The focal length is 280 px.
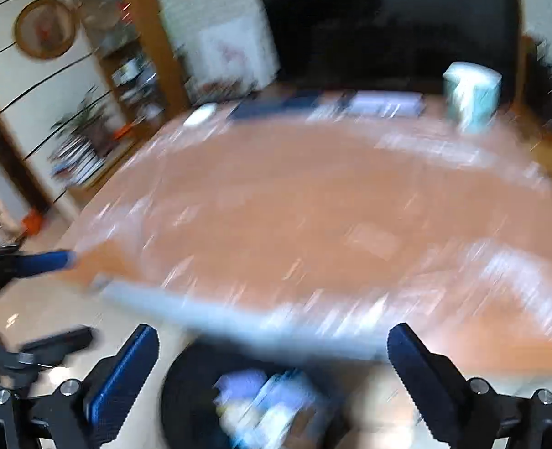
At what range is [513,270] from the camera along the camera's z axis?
169 millimetres

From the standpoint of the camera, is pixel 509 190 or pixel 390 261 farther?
pixel 509 190

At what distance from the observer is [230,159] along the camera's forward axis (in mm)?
386

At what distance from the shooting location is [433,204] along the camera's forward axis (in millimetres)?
243

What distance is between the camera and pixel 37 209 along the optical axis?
2.342 metres

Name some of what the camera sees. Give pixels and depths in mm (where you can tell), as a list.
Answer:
- teal box (471, 96): 306 mm
- wooden table (312, 217): 266 mm
- black bin (183, 427)
- pale purple-white jumble (252, 405)

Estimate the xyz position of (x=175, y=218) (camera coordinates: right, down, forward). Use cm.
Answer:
(-11.8, -0.8, 31.5)

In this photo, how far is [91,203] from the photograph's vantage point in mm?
413

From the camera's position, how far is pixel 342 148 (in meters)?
0.345

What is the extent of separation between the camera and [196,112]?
1.784ft

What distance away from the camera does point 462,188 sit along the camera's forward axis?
25.0cm

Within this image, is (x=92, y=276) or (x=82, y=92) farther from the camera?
(x=82, y=92)

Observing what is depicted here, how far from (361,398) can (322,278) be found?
106 mm

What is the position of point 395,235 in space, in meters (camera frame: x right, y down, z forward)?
(0.103, 0.008, 0.227)

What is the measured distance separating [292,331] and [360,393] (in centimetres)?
8.3

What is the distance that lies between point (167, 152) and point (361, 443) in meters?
0.500

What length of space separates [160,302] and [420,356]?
8.67 inches

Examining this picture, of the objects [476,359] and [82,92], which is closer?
[476,359]
